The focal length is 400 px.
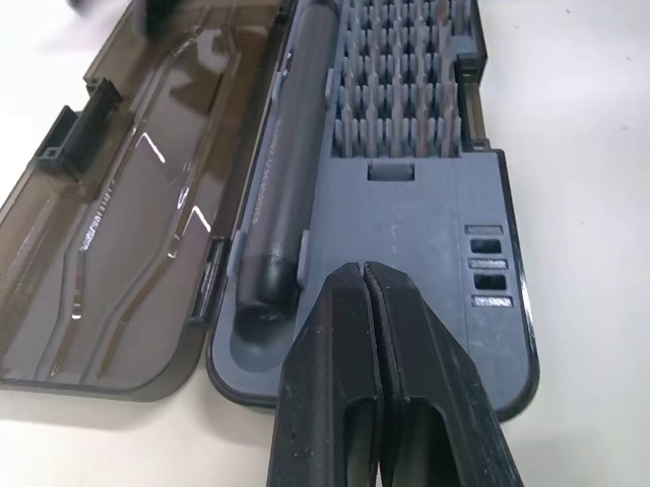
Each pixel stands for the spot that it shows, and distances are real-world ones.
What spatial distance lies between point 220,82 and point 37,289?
0.10 meters

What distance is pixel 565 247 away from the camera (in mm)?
112

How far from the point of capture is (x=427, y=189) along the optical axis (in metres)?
0.11

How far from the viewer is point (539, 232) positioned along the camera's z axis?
11.5 cm

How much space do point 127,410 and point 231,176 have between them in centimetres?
7.8

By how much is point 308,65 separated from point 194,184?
56mm

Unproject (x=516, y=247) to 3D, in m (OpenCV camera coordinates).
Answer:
(0.048, 0.000, 0.100)

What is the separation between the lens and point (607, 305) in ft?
0.34

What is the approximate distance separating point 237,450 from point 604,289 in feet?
0.34

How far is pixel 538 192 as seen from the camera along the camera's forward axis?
12.1 centimetres

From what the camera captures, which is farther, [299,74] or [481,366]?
[299,74]

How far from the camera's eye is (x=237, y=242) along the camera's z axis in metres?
0.10

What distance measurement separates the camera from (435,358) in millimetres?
61

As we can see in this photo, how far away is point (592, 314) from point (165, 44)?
0.20 meters

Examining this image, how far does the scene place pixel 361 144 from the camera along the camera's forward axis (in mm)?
125

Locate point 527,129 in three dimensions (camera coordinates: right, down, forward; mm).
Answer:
(67, -38, 131)

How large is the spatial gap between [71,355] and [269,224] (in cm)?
6.7

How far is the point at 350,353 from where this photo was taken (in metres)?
0.06

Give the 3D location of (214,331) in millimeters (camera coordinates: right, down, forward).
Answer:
(-27, 21, 100)

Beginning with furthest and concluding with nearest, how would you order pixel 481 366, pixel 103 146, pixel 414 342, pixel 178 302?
pixel 103 146
pixel 178 302
pixel 481 366
pixel 414 342

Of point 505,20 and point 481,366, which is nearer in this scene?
point 481,366

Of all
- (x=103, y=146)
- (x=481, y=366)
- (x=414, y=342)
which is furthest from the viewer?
(x=103, y=146)

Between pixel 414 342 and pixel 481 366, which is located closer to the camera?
pixel 414 342
